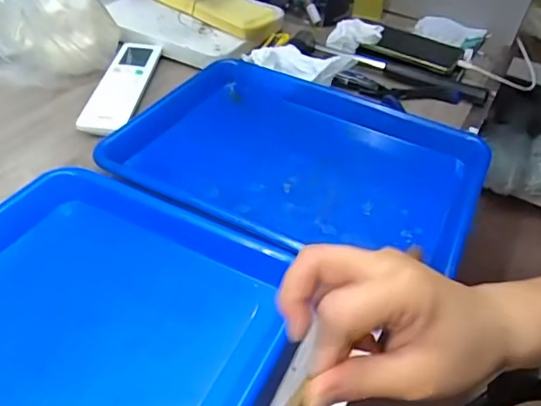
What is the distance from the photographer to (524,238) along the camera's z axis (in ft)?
4.87

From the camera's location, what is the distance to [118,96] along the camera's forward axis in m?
0.54

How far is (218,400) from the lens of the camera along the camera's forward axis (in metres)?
0.33

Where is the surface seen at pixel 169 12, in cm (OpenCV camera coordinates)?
(-14.1, -26.6, 69.0)

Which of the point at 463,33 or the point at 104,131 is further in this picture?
the point at 463,33

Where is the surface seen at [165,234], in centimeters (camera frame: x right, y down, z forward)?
(-8.5, 2.6, 39.8)

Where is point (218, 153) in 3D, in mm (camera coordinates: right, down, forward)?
(-52, -49, 490)

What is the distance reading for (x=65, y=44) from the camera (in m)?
0.53

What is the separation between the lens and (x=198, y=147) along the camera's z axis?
48.6 centimetres

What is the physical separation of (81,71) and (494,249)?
130.5cm

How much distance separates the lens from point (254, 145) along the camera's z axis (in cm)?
51.9

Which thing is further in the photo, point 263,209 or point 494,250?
point 494,250

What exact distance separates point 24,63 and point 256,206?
0.960 feet

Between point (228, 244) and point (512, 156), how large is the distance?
1335 mm

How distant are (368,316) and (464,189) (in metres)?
0.30

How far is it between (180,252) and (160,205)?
0.143 feet

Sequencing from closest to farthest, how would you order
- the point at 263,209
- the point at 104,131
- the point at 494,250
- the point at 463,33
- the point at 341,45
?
the point at 263,209, the point at 104,131, the point at 341,45, the point at 463,33, the point at 494,250

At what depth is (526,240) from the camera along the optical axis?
148.7cm

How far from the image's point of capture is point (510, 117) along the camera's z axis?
1.63 m

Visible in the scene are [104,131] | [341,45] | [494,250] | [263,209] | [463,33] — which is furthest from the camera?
[494,250]

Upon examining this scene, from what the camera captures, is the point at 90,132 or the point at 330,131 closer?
the point at 90,132

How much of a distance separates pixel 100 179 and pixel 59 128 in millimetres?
129

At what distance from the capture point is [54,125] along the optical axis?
510mm
